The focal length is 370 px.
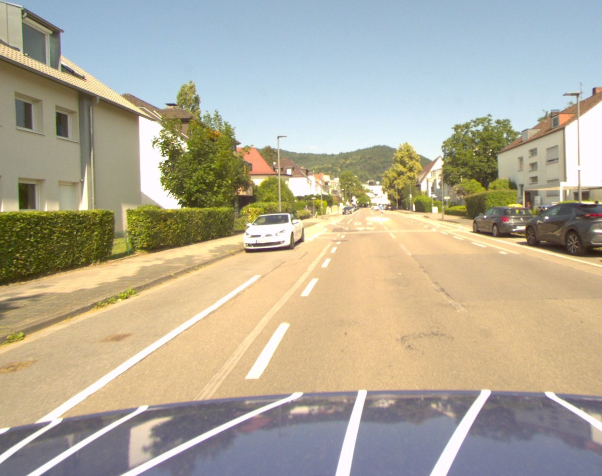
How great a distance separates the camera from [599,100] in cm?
2514

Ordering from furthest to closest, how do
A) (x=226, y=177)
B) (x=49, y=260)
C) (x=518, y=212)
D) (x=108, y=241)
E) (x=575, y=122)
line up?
(x=575, y=122) > (x=226, y=177) > (x=518, y=212) > (x=108, y=241) > (x=49, y=260)

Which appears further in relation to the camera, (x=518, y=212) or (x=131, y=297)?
(x=518, y=212)

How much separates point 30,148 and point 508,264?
1668 centimetres

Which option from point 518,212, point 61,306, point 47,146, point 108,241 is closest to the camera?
point 61,306

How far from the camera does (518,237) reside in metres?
13.6

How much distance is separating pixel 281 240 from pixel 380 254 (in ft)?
12.8

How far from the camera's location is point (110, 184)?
1920 cm

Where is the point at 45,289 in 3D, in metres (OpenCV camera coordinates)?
(-5.18, 1.03, 8.82)

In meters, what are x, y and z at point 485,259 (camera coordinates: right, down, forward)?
(4.80, 0.55, 8.78)

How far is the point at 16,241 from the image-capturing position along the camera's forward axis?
8878 millimetres

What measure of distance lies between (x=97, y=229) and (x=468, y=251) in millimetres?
10618

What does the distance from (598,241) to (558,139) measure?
2514cm

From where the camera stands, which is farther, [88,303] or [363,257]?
[363,257]

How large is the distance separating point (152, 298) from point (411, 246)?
784 centimetres

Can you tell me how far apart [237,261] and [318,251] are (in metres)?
2.97

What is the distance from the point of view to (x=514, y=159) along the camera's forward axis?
119 ft

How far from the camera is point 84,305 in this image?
7358mm

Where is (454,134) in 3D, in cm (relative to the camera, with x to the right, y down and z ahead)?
(2557, -1697, 5572)

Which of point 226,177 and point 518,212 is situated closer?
point 518,212

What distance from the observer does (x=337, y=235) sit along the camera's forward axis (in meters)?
20.1

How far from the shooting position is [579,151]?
25.8 m

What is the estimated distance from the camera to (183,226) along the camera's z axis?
15379mm
